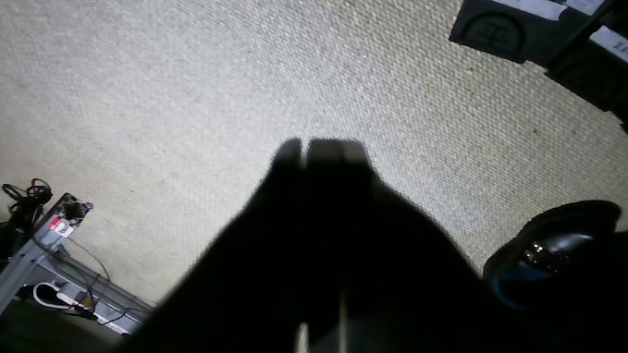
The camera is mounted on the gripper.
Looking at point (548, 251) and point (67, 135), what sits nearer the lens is point (548, 251).
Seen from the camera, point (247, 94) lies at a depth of 794 mm.
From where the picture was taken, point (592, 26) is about 517 mm away.
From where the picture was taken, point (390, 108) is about 723 mm away.
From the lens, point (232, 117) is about 842 mm away.
